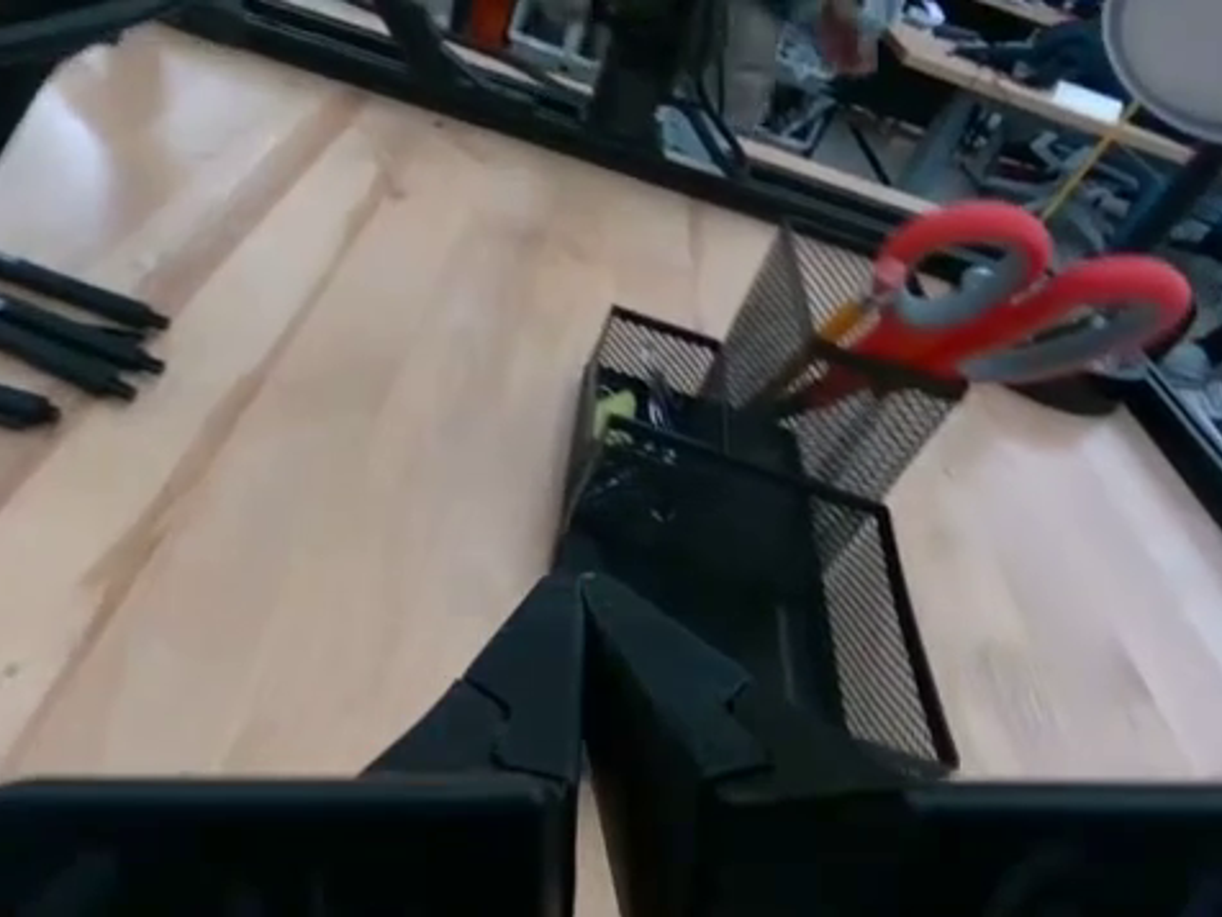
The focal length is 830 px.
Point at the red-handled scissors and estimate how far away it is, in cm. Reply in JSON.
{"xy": [953, 335], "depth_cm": 22.8}
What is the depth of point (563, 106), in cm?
61.5
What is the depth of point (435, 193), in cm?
48.8
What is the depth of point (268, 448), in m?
0.299
